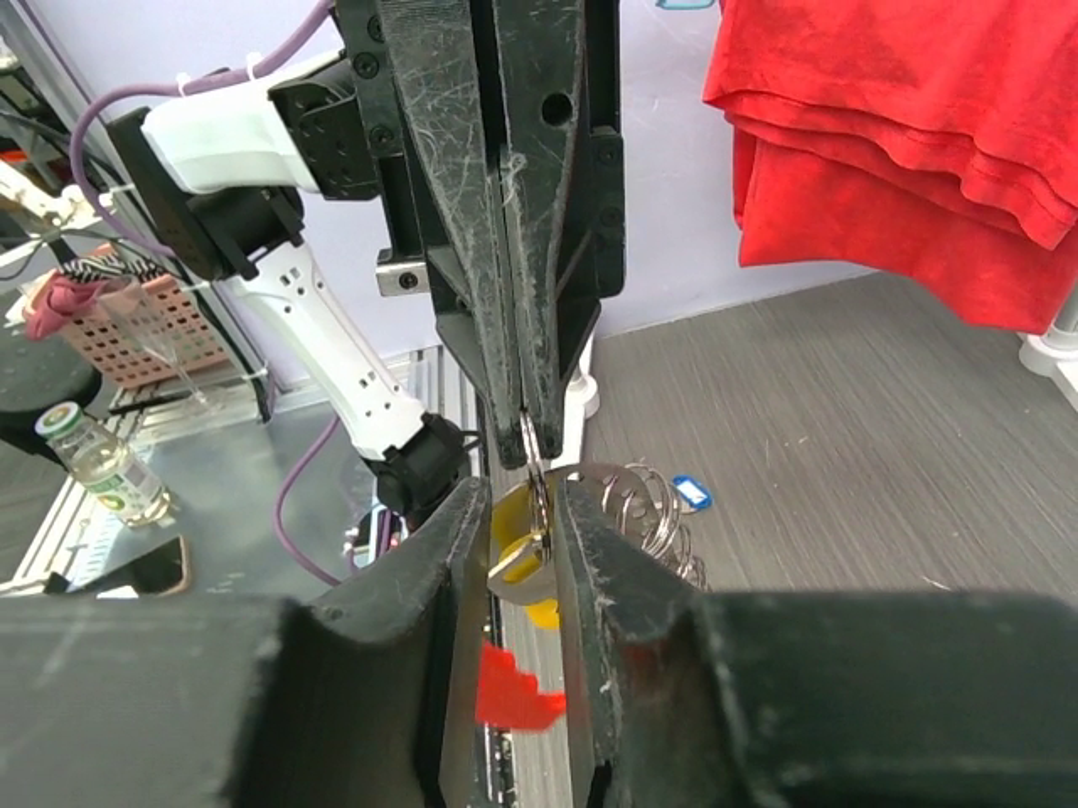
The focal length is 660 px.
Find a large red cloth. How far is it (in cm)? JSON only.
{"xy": [915, 122], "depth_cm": 48.6}
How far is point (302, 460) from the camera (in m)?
0.826
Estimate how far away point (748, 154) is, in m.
0.644
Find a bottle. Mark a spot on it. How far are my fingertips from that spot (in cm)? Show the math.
Where the fingertips would meet: pixel (520, 491), depth ~ 14.9 cm
Bottle: pixel (103, 463), depth ~ 74.3 cm
Forward = object depth - fingertip depth = 74.3 - 14.9 = 59.4 cm
Right of the fingertips ~ -48.1 cm
Down from the fingertips ~ 4.1 cm
Straight-line distance = sqrt(forward**2 + right**2 + down**2) = sqrt(59.4**2 + (-48.1)**2 + 4.1**2) = 76.5 cm
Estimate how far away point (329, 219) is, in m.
0.785
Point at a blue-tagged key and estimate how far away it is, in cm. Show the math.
Position in the image: (698, 497)
Edges: (677, 477), (708, 508)
Size in pixels = sqrt((708 - 677)**2 + (508 - 477)**2) = 44 px
Actual size ~ 4.5 cm
Depth = focal length * actual size / size in pixels = 660 * 4.5 / 44 = 67.5 cm
